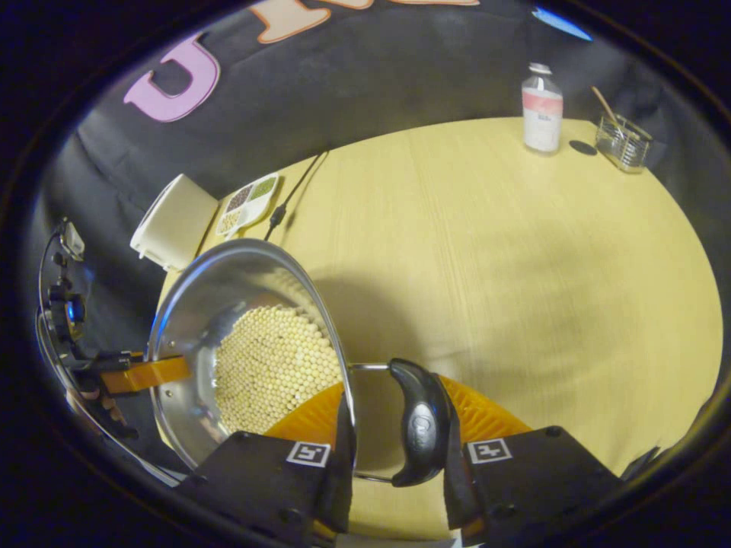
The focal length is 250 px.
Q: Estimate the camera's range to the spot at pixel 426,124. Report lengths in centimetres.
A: around 40.5 centimetres
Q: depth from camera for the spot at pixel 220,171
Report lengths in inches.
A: around 18.7 inches
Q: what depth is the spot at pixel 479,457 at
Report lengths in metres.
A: around 0.049 metres
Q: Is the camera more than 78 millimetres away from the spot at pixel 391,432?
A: yes
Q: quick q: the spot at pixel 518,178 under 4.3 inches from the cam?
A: no
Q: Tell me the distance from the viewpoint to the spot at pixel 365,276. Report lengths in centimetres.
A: around 28.8 centimetres
